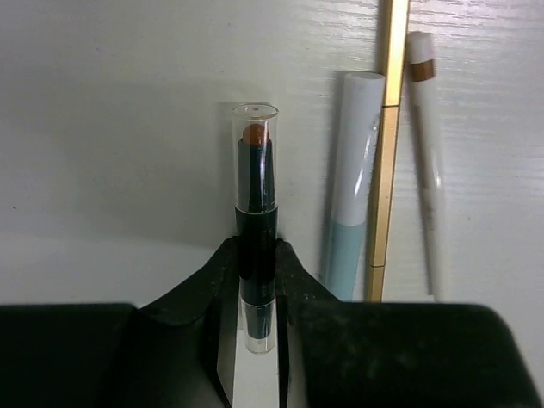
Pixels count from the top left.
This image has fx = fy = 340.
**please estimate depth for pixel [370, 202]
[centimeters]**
Roughly 14.0 cm

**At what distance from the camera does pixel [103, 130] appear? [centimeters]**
Roughly 12.0 cm

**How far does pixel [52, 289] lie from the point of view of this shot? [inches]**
Roughly 6.3 in

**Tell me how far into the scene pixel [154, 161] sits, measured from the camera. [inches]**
Roughly 5.0 in

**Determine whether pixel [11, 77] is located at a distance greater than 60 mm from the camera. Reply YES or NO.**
YES

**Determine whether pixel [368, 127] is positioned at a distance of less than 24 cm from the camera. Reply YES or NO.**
YES

